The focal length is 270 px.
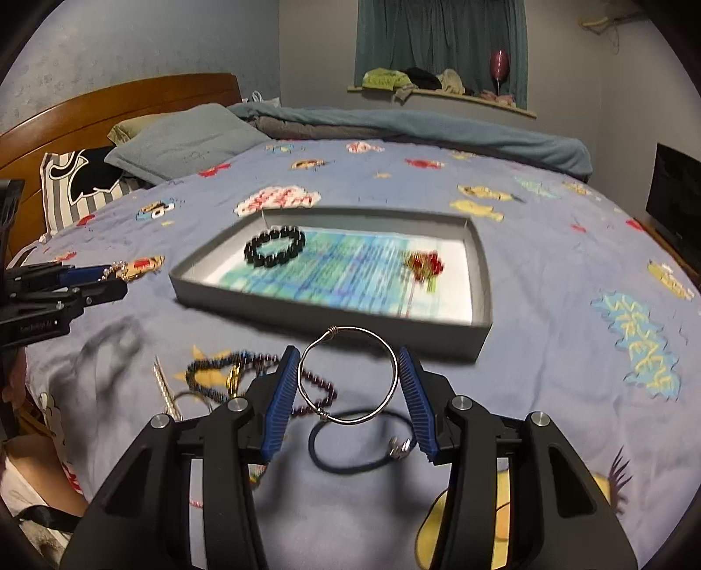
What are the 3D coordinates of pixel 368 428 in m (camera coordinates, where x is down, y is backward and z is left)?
(0.081, -0.142, -0.012)

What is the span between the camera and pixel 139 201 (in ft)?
1.818

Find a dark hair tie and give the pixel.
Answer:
(359, 443)

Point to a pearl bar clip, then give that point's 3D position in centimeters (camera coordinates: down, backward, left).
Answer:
(164, 390), at (8.1, -16.7, 14.5)

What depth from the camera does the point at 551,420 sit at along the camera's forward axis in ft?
0.186

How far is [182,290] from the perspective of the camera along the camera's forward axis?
234mm

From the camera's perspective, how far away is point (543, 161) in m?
0.826

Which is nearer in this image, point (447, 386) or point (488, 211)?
point (447, 386)

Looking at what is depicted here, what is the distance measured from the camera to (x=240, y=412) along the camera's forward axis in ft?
0.228

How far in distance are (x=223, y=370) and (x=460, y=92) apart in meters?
2.540

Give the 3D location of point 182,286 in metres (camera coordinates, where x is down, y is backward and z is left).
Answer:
(-0.002, -0.231, 0.162)

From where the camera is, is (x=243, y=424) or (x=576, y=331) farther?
(x=576, y=331)

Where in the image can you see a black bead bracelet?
(274, 246)

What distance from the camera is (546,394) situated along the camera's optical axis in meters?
0.137

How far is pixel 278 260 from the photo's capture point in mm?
296

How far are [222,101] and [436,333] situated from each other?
1.900 m

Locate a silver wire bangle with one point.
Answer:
(348, 374)

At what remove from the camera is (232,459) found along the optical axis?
5.1 centimetres

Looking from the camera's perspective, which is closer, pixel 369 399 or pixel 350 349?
pixel 369 399

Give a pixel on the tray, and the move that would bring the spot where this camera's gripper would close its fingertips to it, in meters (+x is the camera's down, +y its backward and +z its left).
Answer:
(329, 314), offset (-0.019, -0.054, 0.013)

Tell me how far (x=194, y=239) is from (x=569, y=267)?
1.781 ft

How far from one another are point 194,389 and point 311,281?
0.151 metres

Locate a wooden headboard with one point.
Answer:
(122, 101)
